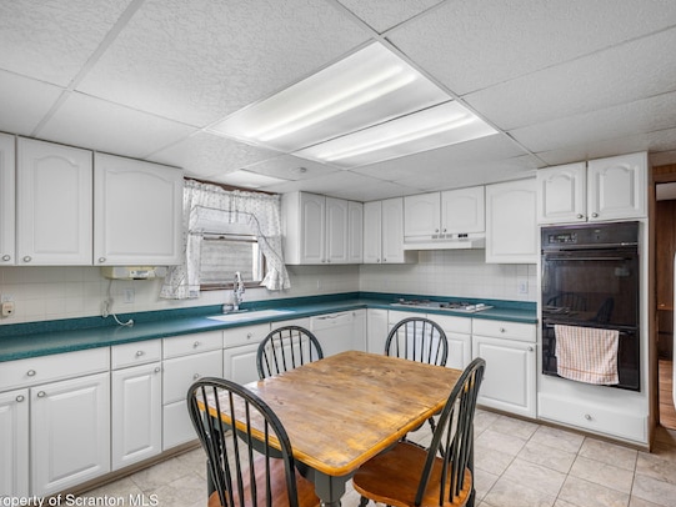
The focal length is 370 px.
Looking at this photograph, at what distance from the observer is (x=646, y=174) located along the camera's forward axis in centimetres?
257

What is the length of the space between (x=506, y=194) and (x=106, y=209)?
327 cm

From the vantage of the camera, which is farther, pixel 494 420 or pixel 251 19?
pixel 494 420

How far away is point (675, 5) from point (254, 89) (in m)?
1.52

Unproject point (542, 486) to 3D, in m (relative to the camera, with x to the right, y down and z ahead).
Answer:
(1.24, 1.42, 2.25)

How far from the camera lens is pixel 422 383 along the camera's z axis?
1942 mm

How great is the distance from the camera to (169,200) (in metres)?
2.90

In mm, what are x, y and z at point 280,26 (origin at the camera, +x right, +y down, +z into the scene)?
(-195, -765, 1266)

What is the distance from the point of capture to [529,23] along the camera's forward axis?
1.25m

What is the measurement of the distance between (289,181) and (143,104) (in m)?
1.75

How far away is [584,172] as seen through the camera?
282cm

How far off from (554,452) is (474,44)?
8.97 ft

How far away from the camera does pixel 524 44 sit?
4.46 feet

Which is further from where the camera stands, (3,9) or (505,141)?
(505,141)

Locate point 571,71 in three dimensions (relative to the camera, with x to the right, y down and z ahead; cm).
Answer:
(96, -75, 154)

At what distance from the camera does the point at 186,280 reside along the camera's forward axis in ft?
10.7

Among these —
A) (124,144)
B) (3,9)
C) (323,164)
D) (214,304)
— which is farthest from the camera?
(214,304)

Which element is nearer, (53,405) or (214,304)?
(53,405)

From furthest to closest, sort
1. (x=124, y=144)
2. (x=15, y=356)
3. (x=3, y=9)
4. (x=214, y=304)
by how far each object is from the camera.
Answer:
1. (x=214, y=304)
2. (x=124, y=144)
3. (x=15, y=356)
4. (x=3, y=9)

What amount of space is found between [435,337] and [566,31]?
109 inches

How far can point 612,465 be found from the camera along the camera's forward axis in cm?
247

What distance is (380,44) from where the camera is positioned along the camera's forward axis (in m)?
1.39

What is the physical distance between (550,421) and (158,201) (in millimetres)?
3557
